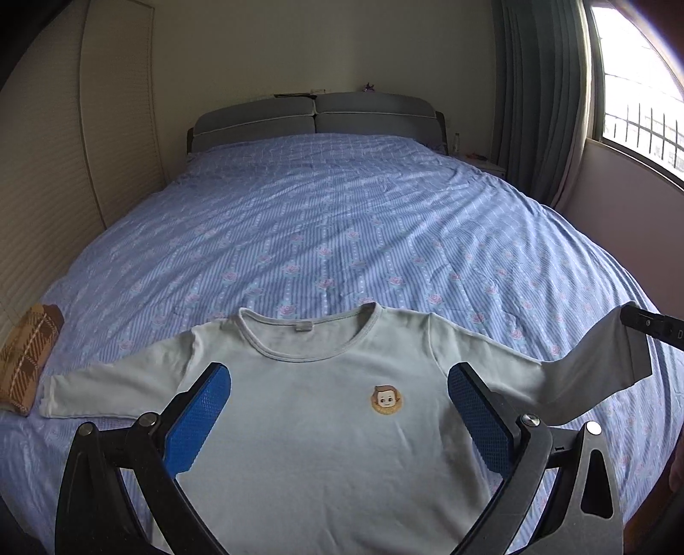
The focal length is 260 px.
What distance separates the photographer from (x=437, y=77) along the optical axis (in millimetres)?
1508

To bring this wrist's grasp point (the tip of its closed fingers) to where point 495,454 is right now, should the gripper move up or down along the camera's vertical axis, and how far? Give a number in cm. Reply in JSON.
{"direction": "down", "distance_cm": 1.9}

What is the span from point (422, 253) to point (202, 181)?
1.081 meters

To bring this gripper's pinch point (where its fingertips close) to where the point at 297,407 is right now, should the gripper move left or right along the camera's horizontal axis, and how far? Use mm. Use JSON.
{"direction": "left", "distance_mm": 41}

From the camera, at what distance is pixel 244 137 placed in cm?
146.2

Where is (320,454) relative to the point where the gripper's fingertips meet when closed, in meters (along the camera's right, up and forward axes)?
(-0.016, -0.117, 0.077)

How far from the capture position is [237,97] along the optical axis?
1536 mm

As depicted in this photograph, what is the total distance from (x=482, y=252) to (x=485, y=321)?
18.7 centimetres

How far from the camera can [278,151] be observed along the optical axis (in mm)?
1217

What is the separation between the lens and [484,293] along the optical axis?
36.3 cm

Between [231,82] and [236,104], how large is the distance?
212mm

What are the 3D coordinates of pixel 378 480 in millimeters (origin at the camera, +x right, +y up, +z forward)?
(35, -170, 188)

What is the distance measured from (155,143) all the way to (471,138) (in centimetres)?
277.3

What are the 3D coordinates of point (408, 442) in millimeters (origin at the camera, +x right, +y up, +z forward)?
(66, -144, 213)

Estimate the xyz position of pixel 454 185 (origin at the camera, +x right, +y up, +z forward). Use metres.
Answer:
(0.412, 0.370, 0.814)

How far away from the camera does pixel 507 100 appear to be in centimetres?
135.9

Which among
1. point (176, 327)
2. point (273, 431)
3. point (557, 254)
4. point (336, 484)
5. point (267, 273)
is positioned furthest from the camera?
point (557, 254)

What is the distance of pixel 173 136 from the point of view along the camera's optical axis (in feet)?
5.350

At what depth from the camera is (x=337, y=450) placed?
0.690ft

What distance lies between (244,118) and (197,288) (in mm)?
1664

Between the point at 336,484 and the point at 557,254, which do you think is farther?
the point at 557,254

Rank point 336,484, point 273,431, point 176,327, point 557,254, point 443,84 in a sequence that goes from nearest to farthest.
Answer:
point 336,484 → point 273,431 → point 176,327 → point 557,254 → point 443,84

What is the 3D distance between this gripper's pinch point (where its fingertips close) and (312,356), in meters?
0.164

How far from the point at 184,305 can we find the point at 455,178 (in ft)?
3.399

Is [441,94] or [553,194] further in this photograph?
[441,94]

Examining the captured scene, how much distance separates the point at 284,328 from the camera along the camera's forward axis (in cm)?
32.0

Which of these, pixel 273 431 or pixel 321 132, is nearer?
pixel 273 431
